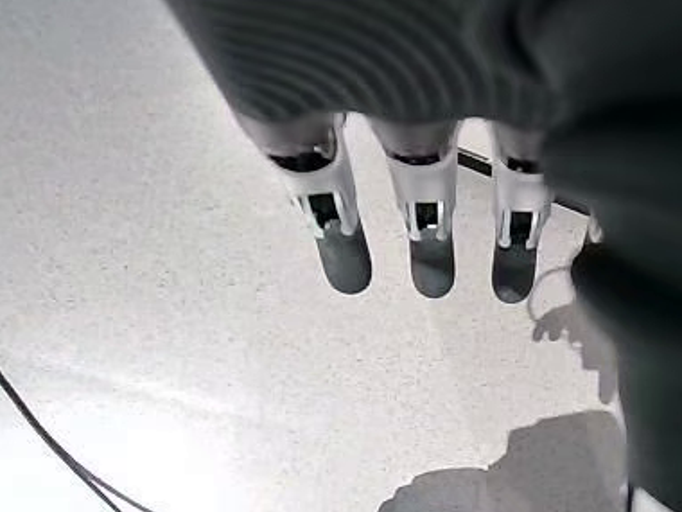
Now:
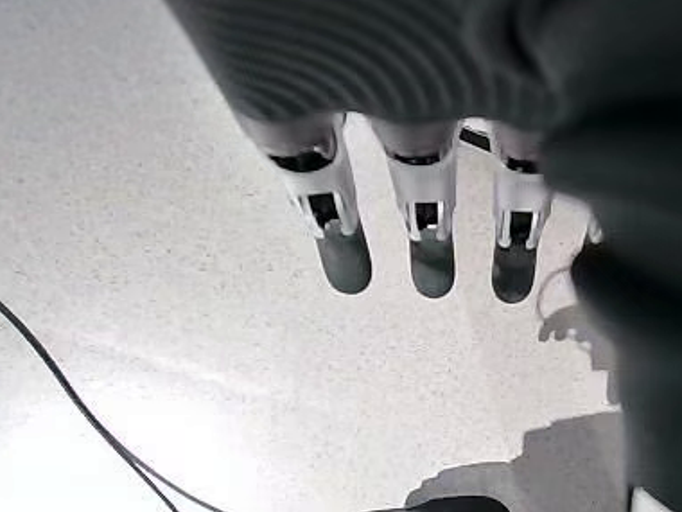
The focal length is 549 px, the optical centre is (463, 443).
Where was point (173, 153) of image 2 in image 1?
[129, 169]
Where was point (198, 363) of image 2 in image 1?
[159, 381]
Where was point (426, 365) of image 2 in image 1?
[394, 377]
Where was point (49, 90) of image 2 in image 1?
[0, 107]
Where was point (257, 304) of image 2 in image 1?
[219, 319]
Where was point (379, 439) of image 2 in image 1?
[347, 453]
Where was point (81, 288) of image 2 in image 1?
[36, 307]
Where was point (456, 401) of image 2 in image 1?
[426, 412]
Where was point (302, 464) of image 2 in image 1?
[268, 480]
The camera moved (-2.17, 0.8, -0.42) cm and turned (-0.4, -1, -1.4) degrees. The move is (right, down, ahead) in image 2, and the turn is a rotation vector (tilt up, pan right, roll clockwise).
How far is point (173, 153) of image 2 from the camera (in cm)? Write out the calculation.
Match in image 1: (129, 169)
Lens distortion: too large to triangulate
Depth by eye ~ 55.1 cm
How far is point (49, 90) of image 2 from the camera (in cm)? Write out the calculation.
Match in image 1: (0, 107)
Lens distortion: too large to triangulate
Depth by eye ~ 53.6 cm
